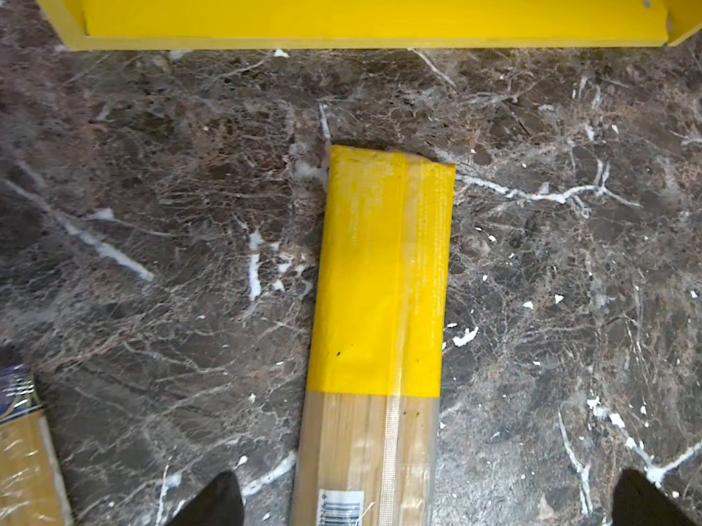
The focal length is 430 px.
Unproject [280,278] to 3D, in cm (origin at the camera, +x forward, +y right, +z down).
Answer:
(27.7, -4.0, 0.8)

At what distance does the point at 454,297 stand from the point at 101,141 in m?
0.229

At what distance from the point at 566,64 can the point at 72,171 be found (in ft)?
1.205

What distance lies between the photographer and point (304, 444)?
0.251m

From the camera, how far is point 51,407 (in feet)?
0.813

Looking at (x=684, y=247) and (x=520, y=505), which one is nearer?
(x=520, y=505)

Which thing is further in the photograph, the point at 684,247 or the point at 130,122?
the point at 684,247

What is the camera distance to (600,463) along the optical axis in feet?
0.988

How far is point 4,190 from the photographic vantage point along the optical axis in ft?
0.847

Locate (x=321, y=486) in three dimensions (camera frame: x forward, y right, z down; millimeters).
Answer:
(240, -13, 111)

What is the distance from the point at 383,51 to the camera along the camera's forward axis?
31.6 centimetres

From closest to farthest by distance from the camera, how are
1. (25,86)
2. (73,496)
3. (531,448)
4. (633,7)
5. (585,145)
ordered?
(73,496), (25,86), (531,448), (585,145), (633,7)

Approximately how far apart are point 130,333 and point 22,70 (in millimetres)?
147

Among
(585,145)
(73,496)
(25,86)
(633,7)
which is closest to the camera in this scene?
(73,496)

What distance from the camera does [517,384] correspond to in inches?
11.72

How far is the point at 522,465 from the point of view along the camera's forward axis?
0.290 meters

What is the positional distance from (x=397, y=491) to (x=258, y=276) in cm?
13.9

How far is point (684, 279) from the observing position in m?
0.343

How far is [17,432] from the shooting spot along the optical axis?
0.227 meters

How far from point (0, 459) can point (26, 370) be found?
0.117 feet

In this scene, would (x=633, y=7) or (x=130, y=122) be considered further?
(x=633, y=7)

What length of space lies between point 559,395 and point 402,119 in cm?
22.3

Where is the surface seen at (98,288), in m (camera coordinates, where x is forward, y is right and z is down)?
(0.259, -0.130, 0.012)
